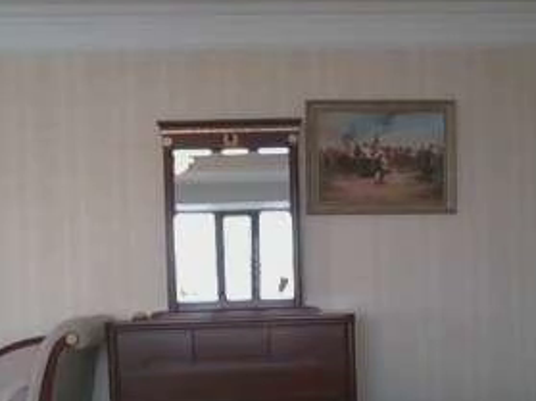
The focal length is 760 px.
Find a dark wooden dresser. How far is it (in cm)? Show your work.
Location: (193, 377)
Edges: (110, 383), (353, 372)
Size in the image = √((353 − 110)² + (383 − 372)²) = 243 px
Real size ≈ 114.5 cm
Depth = focal length × real size ÷ size in the image = 760 × 114.5 ÷ 243 = 358.1 cm
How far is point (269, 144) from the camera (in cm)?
399.7
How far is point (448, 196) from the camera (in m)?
4.09
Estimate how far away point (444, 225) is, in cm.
410.0
